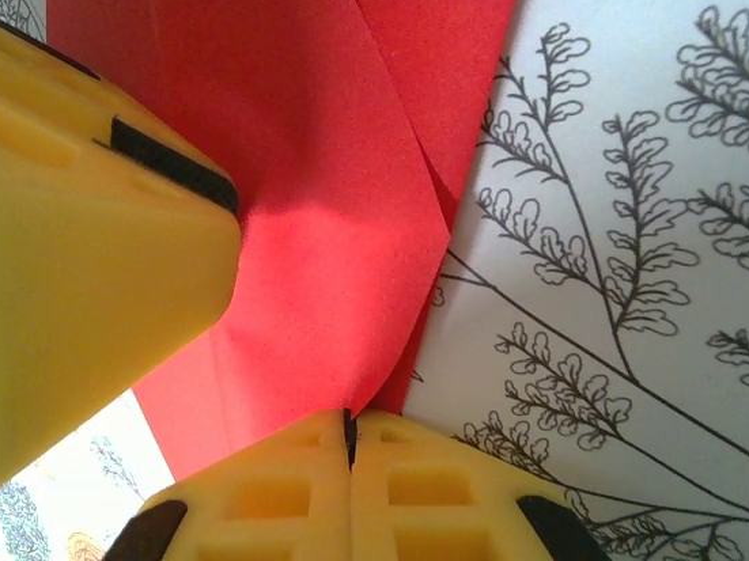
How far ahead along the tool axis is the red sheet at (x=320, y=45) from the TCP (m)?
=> Close to 0.011 m.
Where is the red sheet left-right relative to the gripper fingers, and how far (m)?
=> Probably 0.004 m left.
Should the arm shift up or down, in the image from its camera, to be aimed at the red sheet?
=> Nudge it up.
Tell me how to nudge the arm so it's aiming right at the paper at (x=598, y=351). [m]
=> I'd say 0.031 m right and 0.029 m up.
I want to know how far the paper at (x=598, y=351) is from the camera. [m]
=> Approximately 0.068 m.
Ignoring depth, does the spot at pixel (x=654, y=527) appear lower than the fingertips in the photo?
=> Yes.
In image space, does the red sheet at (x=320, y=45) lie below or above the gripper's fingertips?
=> The red sheet at (x=320, y=45) appears above the gripper's fingertips in the 2D image.
